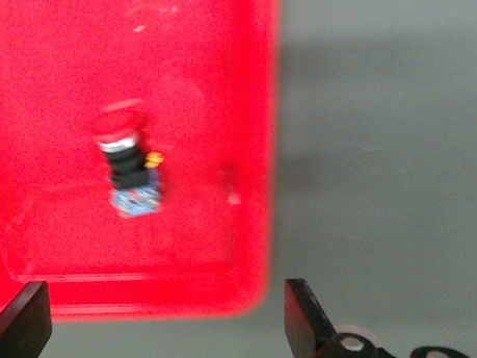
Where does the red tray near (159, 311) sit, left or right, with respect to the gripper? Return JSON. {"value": "left"}
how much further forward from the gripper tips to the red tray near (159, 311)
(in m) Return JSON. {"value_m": 0.200}
